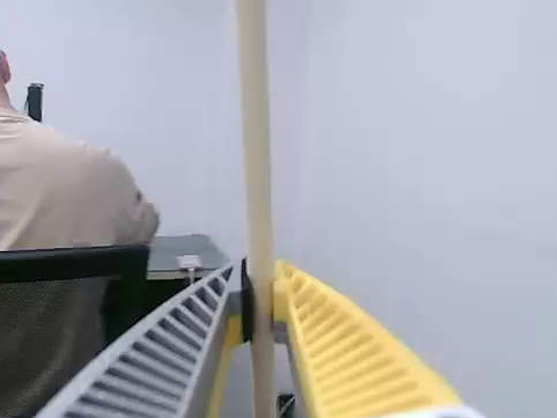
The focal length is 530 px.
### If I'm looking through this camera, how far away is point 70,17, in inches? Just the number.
66.5

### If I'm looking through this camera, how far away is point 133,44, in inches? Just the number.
68.2

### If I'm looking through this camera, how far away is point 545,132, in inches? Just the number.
33.2

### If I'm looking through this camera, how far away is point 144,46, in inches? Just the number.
68.4

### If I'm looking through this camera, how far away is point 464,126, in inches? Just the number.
39.2

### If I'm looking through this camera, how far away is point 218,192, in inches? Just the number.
70.9

